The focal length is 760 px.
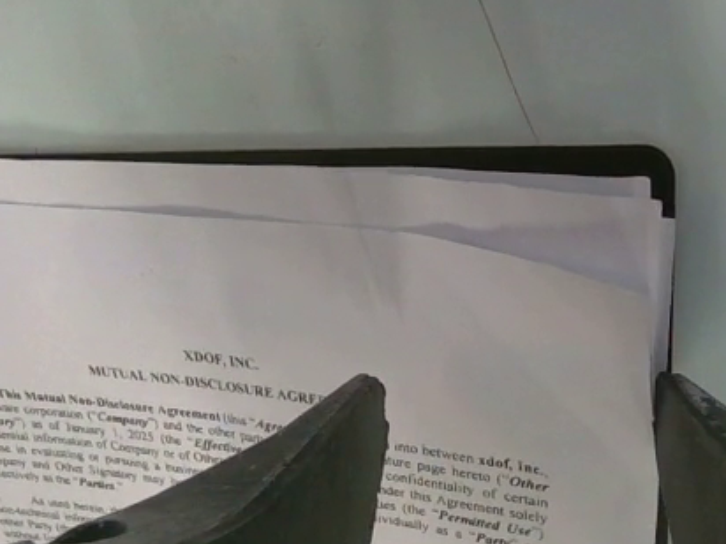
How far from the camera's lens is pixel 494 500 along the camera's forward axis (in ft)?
0.553

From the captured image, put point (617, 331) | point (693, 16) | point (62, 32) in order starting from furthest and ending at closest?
point (62, 32)
point (617, 331)
point (693, 16)

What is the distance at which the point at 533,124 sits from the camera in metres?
0.138

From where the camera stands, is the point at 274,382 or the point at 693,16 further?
the point at 274,382

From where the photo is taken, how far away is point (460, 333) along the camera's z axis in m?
0.158

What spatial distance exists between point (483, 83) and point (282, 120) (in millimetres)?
44

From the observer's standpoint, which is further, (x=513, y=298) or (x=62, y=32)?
(x=62, y=32)

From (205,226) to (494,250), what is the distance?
0.066 meters

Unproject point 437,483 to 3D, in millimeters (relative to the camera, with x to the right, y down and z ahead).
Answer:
(18, 49, 174)

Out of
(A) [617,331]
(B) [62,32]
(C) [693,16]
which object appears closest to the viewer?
(C) [693,16]

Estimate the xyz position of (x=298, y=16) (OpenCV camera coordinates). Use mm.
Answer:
(-11, -49, 153)

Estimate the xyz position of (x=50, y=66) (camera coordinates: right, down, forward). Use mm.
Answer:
(-66, -45, 184)

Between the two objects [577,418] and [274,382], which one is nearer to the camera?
[577,418]

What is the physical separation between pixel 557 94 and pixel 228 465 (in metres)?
0.084

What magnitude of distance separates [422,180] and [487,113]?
19 millimetres

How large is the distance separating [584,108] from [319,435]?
7.3 cm

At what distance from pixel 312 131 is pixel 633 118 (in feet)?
0.211

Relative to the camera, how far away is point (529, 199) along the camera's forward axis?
14.2 centimetres

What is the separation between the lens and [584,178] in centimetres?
13.6

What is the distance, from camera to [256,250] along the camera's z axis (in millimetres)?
174

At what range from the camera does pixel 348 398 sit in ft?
0.425

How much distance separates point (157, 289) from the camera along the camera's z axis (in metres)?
0.190

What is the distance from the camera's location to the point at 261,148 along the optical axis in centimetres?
16.6
